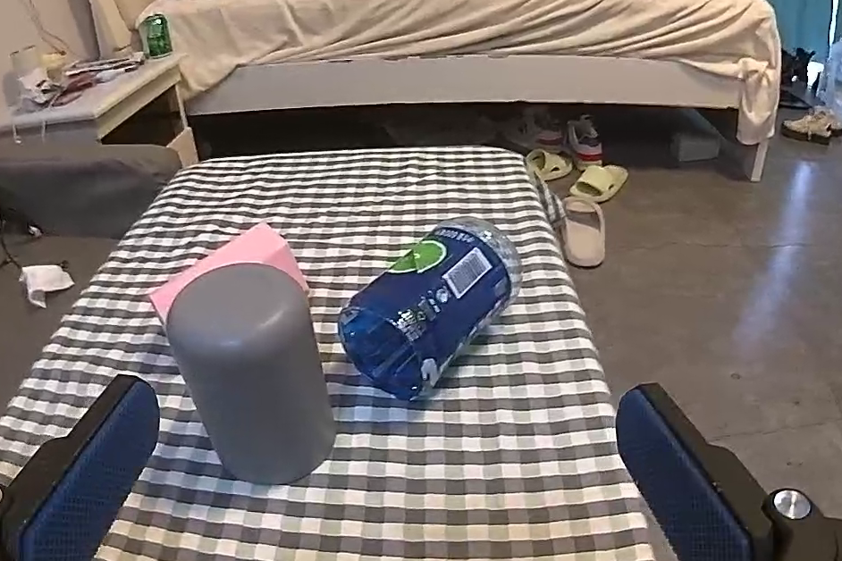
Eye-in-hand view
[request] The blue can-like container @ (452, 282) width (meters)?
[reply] 0.063
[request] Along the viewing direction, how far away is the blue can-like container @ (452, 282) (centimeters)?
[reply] 30.9
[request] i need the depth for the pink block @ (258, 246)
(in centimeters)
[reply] 35.9
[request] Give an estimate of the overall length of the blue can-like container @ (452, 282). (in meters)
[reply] 0.121
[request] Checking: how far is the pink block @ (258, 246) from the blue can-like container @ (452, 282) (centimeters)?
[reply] 13.3
